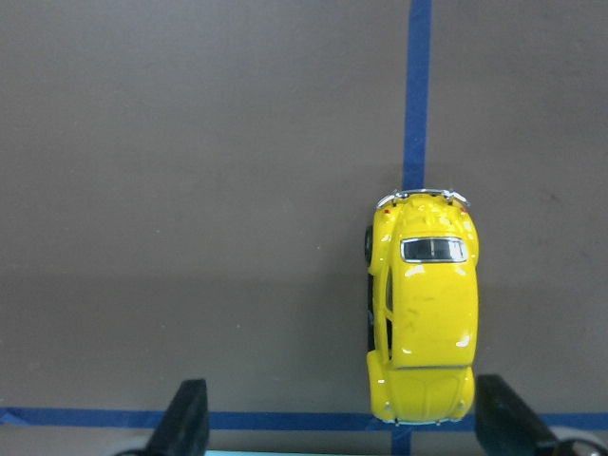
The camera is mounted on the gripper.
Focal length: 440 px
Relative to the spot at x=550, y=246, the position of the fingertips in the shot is lower.
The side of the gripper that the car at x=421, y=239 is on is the right.
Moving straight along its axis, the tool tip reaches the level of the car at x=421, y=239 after 0.026 meters.
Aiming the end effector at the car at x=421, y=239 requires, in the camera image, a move up.
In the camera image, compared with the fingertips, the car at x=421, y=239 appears higher.
